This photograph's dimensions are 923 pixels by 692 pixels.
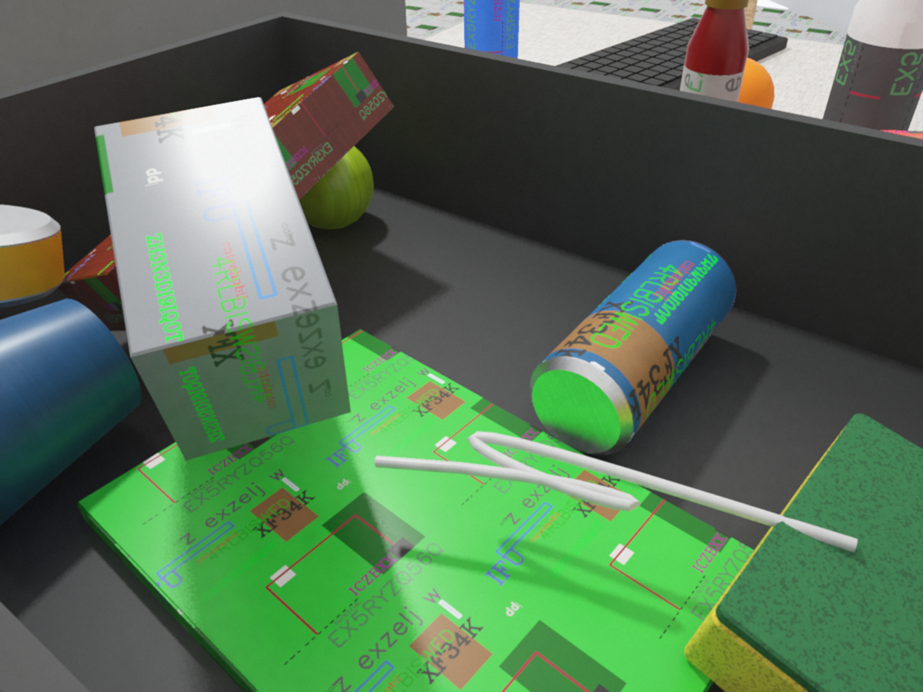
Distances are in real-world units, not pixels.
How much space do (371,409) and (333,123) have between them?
16.5 centimetres

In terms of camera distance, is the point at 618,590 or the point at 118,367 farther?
the point at 118,367

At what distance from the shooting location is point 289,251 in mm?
255

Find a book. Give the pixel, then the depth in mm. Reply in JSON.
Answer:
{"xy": [414, 554], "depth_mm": 295}

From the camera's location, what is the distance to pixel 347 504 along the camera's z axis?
0.316 m

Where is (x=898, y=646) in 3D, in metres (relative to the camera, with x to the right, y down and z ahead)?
(0.134, 0.092, 0.227)

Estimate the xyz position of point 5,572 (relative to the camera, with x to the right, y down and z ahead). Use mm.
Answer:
(-188, 94, 307)

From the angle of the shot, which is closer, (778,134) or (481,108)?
(778,134)

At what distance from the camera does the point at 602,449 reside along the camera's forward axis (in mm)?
336

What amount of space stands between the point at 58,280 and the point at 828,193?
1.303 feet

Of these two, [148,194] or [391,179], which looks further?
[391,179]

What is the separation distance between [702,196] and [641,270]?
0.075m

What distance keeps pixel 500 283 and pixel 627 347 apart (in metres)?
0.157

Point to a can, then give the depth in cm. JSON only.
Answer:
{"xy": [632, 348], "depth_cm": 33.2}

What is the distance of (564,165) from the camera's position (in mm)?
472

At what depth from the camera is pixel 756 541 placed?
314 millimetres

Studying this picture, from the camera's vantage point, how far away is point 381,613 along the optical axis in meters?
0.275

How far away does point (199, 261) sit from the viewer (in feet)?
0.822

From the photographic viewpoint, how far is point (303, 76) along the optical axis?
57.3 cm
